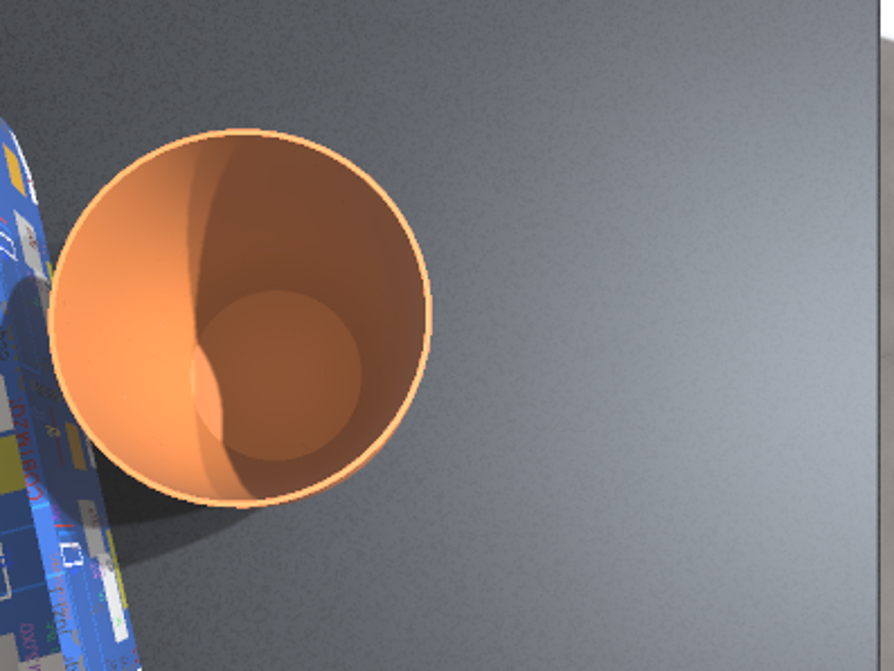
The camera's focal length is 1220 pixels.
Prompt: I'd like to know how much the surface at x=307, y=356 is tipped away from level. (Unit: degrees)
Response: About 0 degrees

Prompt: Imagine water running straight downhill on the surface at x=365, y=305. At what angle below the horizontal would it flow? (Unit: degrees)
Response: About 75 degrees

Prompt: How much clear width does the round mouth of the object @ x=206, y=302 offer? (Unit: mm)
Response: About 87 mm

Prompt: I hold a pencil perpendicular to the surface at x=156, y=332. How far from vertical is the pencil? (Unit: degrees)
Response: About 76 degrees

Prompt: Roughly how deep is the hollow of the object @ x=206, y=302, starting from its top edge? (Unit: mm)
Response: About 114 mm

